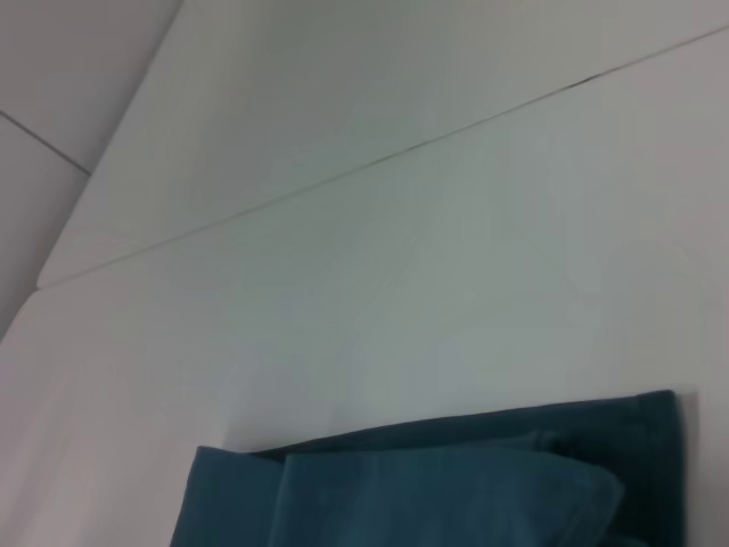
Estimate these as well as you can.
Query: Need to know if the spot at <67, 487> is further from the camera than the spot at <326, 34>.
Result: Nope.
Query: Let me know how far beyond the spot at <353, 381> the spot at <164, 295> sits along the viewing direction. (in millimeters)
Result: My estimate is 211 mm.
Query: How distant is the spot at <164, 295> from the spot at <67, 487>, in millimeters?
Result: roughly 163 mm
Query: Between the spot at <598, 156> and the spot at <228, 223>, what's closest to the camera?
Result: I'd say the spot at <598, 156>.
Query: How far is the spot at <605, 326> from me, looking through this camera, in millimeters?
Result: Somewhere near 289 mm.
